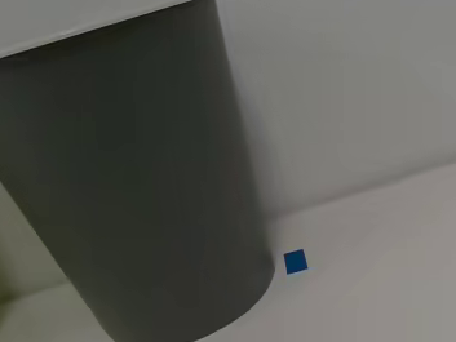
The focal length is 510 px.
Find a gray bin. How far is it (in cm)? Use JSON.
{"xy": [134, 186], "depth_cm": 32.2}
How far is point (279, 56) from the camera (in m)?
0.480
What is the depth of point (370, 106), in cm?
51.7
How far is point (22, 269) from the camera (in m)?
0.532
